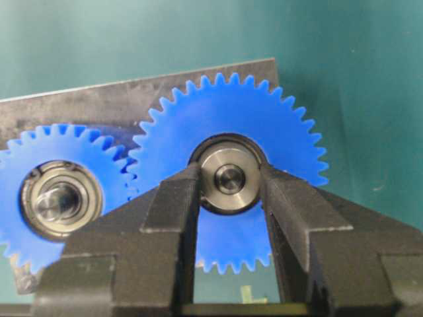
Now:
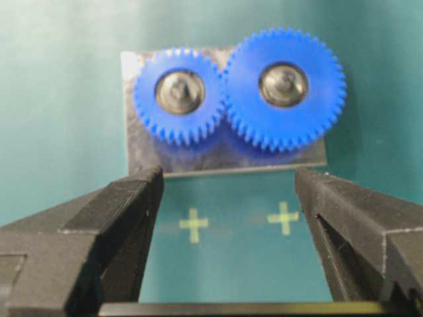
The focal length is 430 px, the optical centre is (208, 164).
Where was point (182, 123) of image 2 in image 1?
hidden
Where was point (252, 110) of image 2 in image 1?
hidden
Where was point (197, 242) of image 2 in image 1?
out of view
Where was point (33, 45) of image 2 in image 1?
out of view
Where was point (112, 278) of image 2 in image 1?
on the gripper
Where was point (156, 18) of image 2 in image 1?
[33, 20]
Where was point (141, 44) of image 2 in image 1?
[15, 66]
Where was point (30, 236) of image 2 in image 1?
on the gripper
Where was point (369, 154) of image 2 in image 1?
hidden
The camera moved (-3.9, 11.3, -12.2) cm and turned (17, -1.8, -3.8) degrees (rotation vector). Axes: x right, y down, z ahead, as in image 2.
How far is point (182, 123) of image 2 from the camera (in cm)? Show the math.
Match in image 1: hidden, so can't triangulate
Depth ≈ 28.6 cm
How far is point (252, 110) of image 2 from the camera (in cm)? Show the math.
Match in image 1: hidden, so can't triangulate
Depth ≈ 28.8 cm
